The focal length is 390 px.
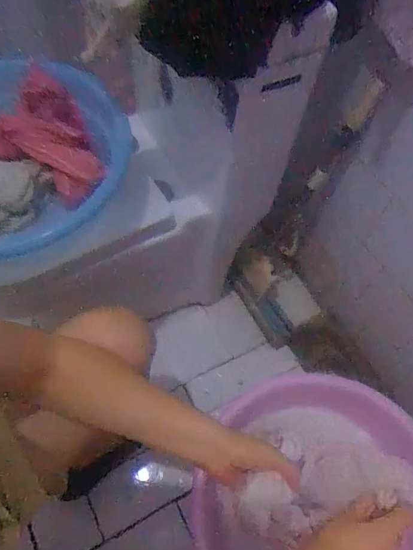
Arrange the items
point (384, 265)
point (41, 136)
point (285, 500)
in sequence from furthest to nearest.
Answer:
point (384, 265)
point (41, 136)
point (285, 500)

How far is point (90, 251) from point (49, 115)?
9.36 inches

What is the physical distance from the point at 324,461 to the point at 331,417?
0.233ft

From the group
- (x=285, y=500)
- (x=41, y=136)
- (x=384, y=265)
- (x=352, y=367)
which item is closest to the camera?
(x=285, y=500)

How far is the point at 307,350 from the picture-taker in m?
1.028

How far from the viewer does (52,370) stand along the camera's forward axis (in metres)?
0.447

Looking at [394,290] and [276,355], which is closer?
[394,290]

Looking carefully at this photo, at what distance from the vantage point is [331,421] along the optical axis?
2.012ft

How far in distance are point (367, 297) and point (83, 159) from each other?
2.349ft

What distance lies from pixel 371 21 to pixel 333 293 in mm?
621

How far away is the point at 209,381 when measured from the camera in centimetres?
101.5

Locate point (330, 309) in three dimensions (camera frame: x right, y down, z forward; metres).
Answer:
(0.327, 0.093, 1.013)

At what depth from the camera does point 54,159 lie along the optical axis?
0.630 meters

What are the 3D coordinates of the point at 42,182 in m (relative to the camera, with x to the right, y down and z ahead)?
(-0.268, -0.151, 0.637)

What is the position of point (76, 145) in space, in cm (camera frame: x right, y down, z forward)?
(-21.1, -21.0, 63.7)

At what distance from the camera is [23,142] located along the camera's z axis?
2.061ft

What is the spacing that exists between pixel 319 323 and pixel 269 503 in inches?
24.62

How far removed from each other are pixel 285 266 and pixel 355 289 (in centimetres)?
18.3

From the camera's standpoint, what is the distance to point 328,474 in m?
0.564

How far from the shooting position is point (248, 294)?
106.4 cm

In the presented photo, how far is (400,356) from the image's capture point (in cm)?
93.4

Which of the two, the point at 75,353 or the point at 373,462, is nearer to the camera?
the point at 75,353
